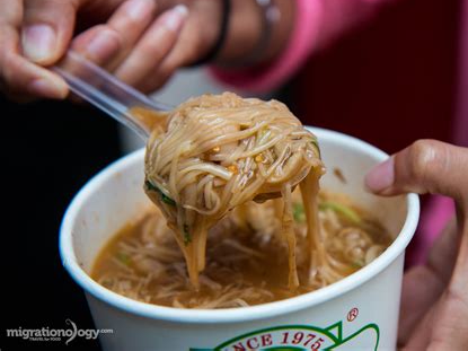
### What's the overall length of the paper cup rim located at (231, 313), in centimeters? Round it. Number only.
10

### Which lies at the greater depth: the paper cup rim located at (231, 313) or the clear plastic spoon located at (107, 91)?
clear plastic spoon

